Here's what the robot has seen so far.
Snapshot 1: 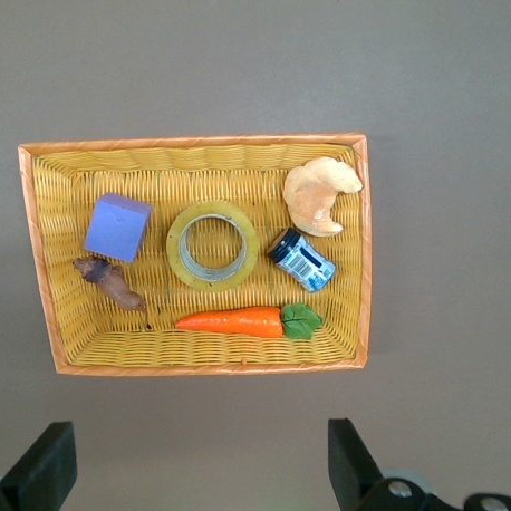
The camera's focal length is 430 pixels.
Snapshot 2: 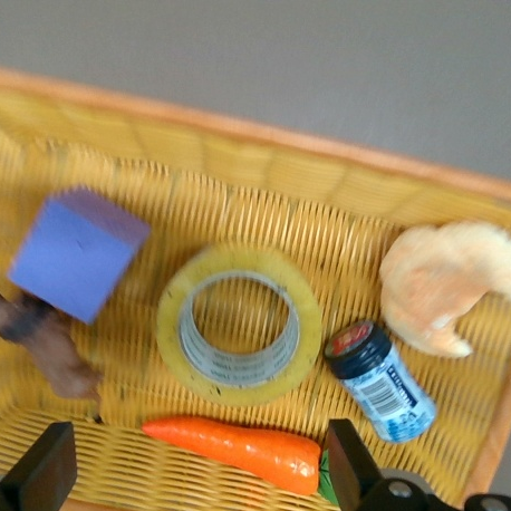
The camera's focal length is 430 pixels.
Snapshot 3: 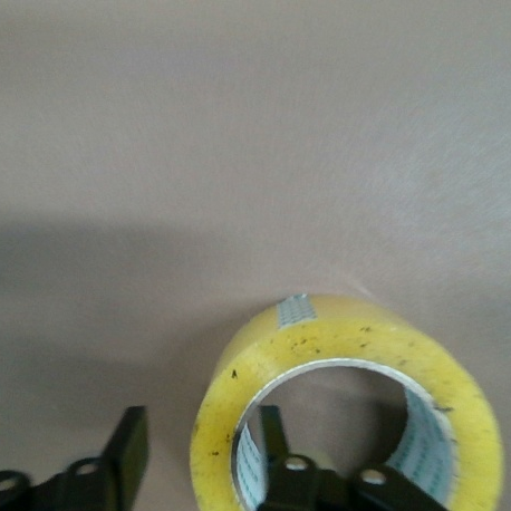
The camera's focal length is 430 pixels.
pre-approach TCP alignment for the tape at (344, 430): right by 6.3 centimeters, down by 1.6 centimeters
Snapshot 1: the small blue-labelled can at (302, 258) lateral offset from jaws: right by 10.1 centimeters
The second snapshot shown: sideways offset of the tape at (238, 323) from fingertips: right by 1.7 centimeters
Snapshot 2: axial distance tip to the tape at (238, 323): 16.9 centimeters
